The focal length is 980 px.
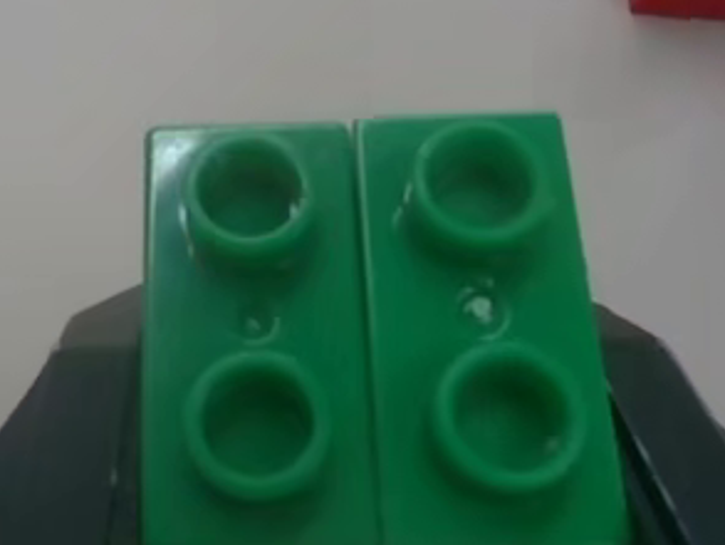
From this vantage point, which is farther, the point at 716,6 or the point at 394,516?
the point at 716,6

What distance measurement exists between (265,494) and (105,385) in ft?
0.050

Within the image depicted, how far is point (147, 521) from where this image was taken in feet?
0.219

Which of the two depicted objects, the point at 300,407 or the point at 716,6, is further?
the point at 716,6

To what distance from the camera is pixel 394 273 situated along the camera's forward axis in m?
0.072

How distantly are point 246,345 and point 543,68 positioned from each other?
0.576ft

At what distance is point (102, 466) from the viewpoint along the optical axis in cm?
6.4

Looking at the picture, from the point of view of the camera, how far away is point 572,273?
0.075 metres

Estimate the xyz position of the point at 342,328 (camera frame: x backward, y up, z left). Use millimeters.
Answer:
(-71, -4, 2)

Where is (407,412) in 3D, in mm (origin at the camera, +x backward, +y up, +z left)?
(-69, -10, -3)

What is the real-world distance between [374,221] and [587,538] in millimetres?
26

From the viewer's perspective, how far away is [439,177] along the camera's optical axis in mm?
74

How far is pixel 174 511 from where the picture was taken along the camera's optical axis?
0.067 metres

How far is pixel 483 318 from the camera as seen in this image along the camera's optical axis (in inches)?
2.84

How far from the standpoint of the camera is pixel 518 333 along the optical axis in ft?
0.237

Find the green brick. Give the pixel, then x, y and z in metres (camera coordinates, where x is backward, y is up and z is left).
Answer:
(377, 350), at (-0.070, -0.005, -0.001)
